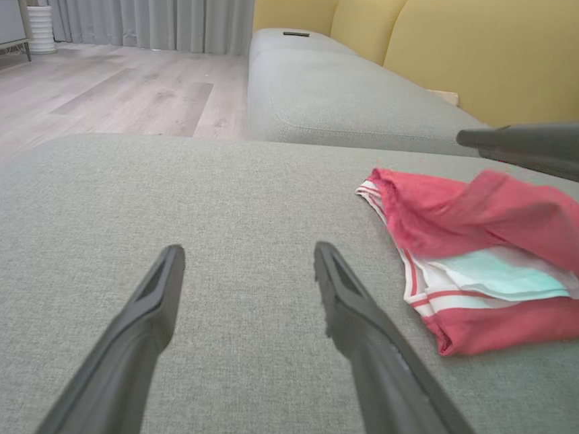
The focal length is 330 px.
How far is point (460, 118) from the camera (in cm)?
77.3
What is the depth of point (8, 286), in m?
0.225
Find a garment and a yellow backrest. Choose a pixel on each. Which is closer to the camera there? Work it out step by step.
Garment: pixel (449, 218), depth ≈ 24.4 cm
Yellow backrest: pixel (368, 6), depth ≈ 178.5 cm
Comparison: 24.4 < 178.5
Closer to the camera: garment
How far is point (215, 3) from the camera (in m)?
3.311
